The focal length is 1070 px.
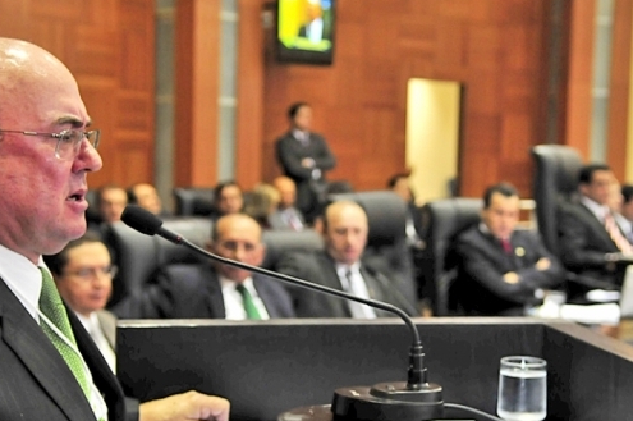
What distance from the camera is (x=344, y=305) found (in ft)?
14.0

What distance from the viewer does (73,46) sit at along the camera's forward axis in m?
7.95

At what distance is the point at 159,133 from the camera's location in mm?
8608

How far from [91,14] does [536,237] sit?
3.97 metres

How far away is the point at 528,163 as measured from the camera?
36.6 ft

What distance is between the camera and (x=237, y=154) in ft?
28.2

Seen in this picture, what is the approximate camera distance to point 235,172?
8.62 m

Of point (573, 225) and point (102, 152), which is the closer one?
point (573, 225)

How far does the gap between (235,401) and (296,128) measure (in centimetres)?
696

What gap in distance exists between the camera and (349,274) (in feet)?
14.8

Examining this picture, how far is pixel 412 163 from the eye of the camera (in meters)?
11.1

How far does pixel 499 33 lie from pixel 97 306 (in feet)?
26.6

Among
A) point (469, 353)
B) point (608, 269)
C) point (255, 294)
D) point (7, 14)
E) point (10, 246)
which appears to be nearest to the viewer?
point (10, 246)

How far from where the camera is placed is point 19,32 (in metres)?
7.46

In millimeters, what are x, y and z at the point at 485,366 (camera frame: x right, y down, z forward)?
(255, 236, 1610)

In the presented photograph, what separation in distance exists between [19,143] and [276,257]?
3410mm

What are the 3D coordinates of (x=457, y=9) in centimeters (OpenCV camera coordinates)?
(139, -199, 1067)

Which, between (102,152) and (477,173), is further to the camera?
(477,173)

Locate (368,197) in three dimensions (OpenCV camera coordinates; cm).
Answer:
(25, -6, 502)

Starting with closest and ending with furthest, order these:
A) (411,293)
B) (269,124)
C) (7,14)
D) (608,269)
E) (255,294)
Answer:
(255,294) < (411,293) < (608,269) < (7,14) < (269,124)

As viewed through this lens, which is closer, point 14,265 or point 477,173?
point 14,265

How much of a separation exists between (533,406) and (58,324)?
646 millimetres

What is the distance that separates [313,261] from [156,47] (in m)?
4.63
